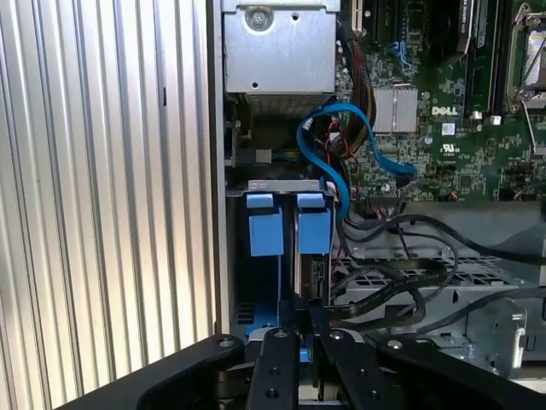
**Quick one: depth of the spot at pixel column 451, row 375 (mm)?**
Around 81 mm

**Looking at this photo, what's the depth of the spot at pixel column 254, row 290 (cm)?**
Around 33.6 cm

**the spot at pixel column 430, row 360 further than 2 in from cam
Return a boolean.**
True

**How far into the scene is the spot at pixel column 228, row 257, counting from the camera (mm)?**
Around 213 mm

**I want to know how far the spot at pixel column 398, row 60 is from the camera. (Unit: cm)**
Around 32.7 cm

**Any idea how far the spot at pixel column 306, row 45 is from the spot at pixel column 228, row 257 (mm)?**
Around 133 mm

